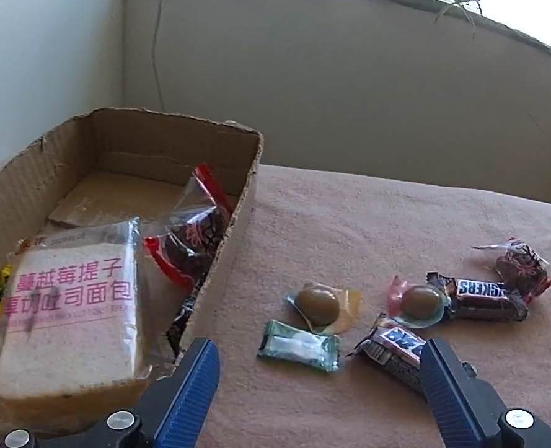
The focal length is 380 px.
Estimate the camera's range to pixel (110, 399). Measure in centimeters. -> 14.2 centimeters
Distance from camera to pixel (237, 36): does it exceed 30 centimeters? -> yes
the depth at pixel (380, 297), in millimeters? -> 256 millimeters
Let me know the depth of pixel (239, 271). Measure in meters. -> 0.259 meters
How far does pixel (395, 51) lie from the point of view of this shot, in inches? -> 26.3 inches
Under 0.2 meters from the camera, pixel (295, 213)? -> no
